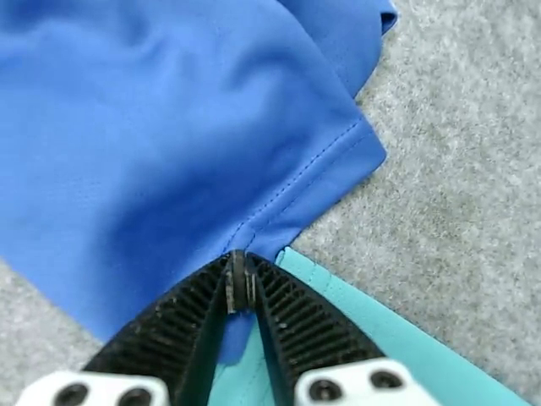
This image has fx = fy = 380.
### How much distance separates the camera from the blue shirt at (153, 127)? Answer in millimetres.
113 millimetres

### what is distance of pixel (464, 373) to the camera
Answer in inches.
5.4 inches

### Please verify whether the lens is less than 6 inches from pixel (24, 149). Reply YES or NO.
YES

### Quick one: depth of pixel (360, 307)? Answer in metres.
0.134 metres

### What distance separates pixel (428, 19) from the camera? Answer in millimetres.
160 millimetres

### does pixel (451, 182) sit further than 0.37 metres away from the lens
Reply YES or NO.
NO

